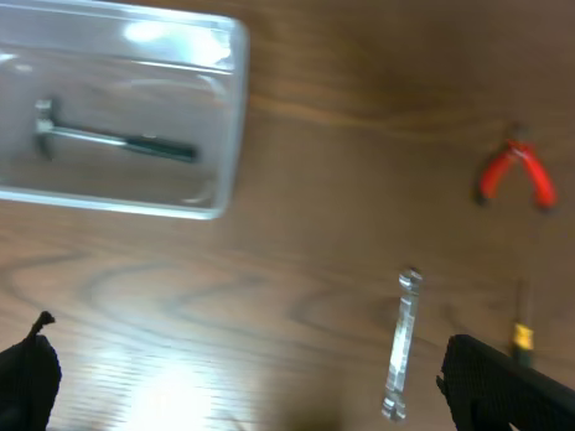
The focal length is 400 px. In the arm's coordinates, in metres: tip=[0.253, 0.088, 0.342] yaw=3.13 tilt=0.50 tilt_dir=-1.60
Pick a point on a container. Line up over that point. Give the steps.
Container: at (139, 67)
Where the gripper would land: (245, 274)
Gap right in the image ≈ -0.123 m
Gap up in the image ≈ 0.235 m
Image right, in the arm's axes = (cos(yaw), sin(yaw)) = (cos(3.13), sin(3.13)) = (-1.000, 0.012)
Image up, in the arm's axes = (-sin(yaw), cos(yaw)) = (-0.012, -1.000)
Move = gap right × image right + gap up × image up = -0.123 × (-1.000, 0.012) + 0.235 × (-0.012, -1.000) = (0.120, -0.236) m
New position = tip + move = (0.253, 0.088) + (0.120, -0.236) = (0.373, -0.148) m
Length of the move = √(0.120² + (-0.236)²) = 0.265 m
Already lined up (within 0.02 m)? 0.265 ≥ 0.02, so no
